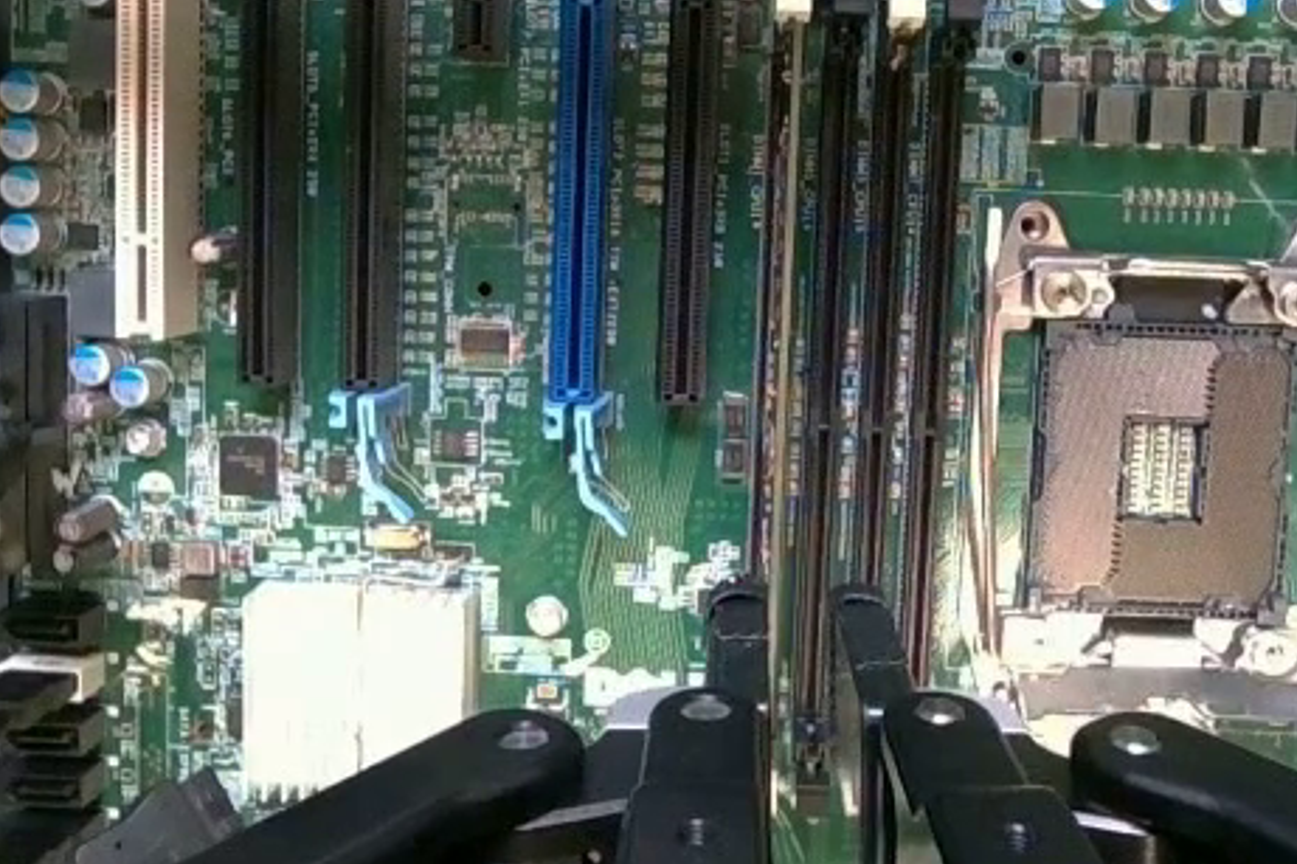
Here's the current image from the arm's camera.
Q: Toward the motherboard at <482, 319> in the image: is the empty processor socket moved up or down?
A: Up
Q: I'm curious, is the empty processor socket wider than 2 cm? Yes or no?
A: Yes
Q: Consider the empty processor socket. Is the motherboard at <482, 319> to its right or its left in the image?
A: Left
